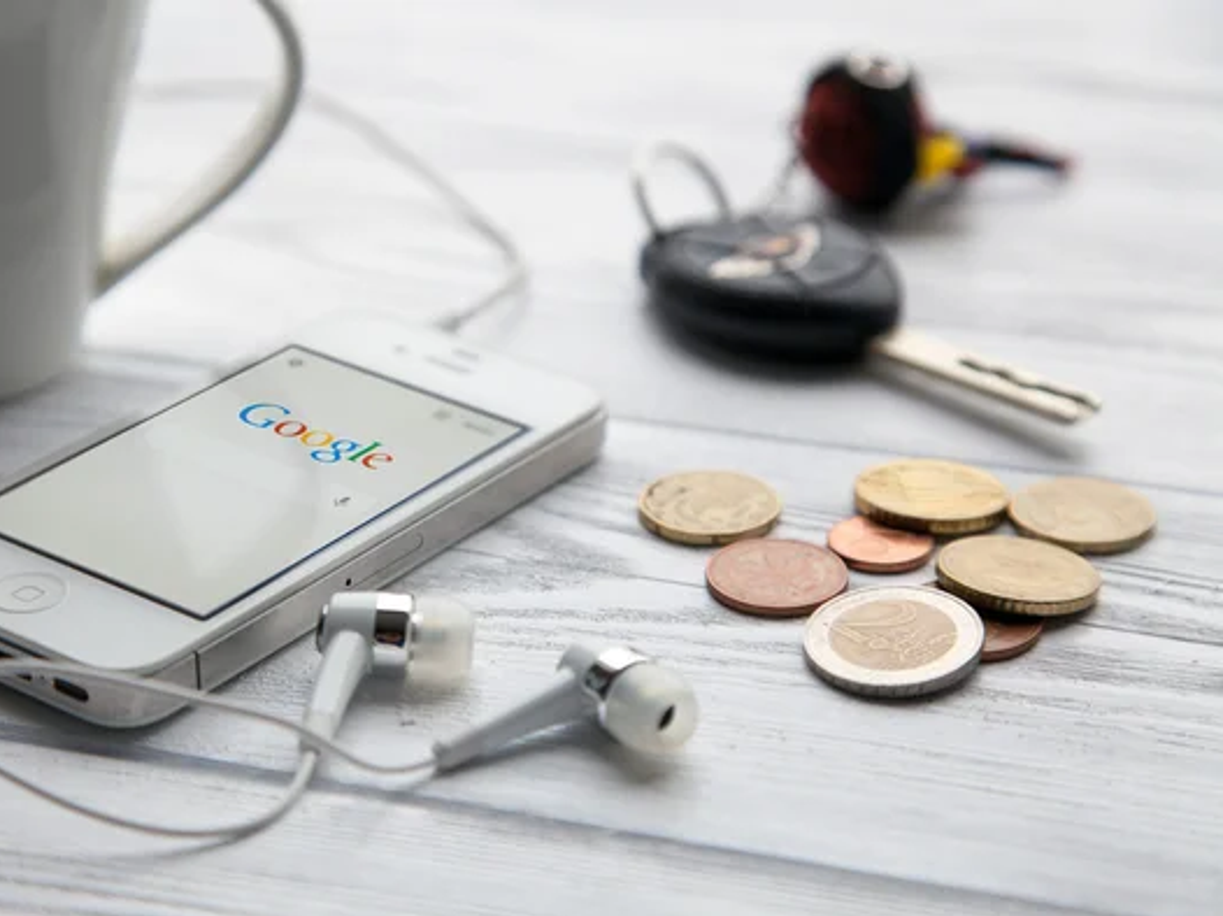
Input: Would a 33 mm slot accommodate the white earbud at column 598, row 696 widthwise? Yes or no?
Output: Yes
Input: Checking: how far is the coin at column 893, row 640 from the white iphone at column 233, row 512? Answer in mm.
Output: 99 mm
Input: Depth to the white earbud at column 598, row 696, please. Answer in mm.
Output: 370 mm
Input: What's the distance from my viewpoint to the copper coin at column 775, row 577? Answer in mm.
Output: 407 mm
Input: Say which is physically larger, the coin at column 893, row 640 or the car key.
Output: The car key
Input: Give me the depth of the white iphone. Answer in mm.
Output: 397 mm
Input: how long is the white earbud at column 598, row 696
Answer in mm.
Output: 36 mm
